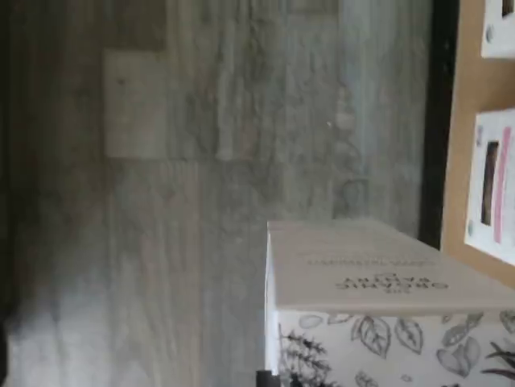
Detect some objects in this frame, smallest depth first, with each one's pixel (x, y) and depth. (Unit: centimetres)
white box: [490, 229], 41.0 cm
brown wooden shelf: [480, 84], 44.4 cm

